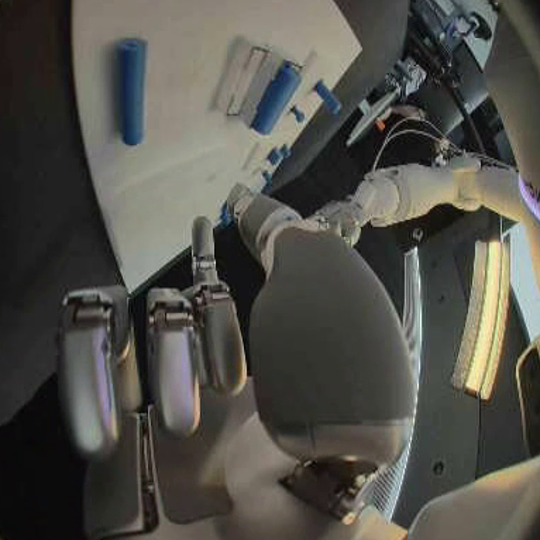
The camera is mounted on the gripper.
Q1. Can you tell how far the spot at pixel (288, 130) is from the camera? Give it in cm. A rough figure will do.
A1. 30 cm

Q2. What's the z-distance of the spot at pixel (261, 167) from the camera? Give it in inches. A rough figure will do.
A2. 14 in

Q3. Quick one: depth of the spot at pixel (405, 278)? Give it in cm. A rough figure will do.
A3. 249 cm

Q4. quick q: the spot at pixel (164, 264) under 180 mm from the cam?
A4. nope

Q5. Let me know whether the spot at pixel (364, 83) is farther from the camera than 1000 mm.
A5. nope

